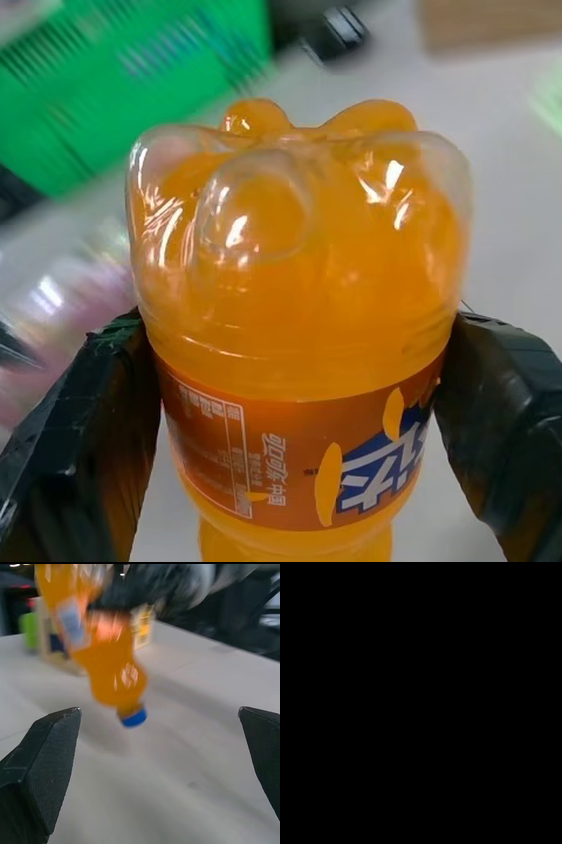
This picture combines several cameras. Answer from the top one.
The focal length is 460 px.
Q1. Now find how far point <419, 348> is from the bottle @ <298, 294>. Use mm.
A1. About 21 mm

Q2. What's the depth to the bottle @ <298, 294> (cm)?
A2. About 6.4 cm

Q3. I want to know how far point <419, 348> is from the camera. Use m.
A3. About 0.071 m

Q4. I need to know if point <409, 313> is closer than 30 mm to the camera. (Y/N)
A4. N

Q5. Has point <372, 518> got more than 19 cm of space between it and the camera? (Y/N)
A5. N

